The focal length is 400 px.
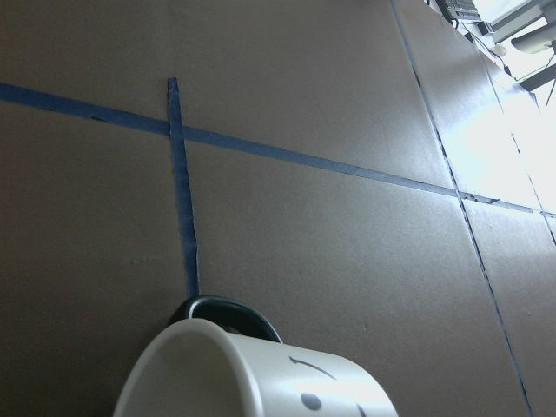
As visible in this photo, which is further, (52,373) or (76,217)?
(76,217)

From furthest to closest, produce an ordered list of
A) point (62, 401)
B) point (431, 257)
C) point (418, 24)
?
point (418, 24) → point (431, 257) → point (62, 401)

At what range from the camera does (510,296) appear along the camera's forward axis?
0.513 m

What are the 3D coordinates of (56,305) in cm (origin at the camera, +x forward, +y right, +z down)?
(17.3, -9.5, 4.1)

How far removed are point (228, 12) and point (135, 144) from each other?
16.1cm

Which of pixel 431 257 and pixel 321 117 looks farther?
pixel 431 257

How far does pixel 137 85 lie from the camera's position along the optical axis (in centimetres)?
24.1

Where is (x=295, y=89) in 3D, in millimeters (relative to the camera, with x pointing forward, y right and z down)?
(351, 15, -105)

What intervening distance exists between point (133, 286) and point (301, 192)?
0.150 metres

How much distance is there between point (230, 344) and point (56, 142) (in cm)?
13.5

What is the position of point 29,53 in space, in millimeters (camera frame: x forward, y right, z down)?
(203, -126, -79)

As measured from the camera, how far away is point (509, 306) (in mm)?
504

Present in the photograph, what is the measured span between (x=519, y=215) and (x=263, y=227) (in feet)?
1.835

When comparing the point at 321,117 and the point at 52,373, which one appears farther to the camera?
the point at 321,117

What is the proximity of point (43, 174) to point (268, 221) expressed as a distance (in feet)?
0.450

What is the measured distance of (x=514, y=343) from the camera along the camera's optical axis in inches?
18.70

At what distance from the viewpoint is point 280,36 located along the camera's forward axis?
1.194 ft

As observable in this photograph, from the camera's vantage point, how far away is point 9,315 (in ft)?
0.527

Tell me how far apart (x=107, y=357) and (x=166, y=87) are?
0.162 metres

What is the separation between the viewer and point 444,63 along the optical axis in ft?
2.182

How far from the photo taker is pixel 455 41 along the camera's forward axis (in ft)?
2.499

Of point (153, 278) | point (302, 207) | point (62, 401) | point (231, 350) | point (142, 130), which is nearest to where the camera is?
point (231, 350)

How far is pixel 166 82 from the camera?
0.256 meters
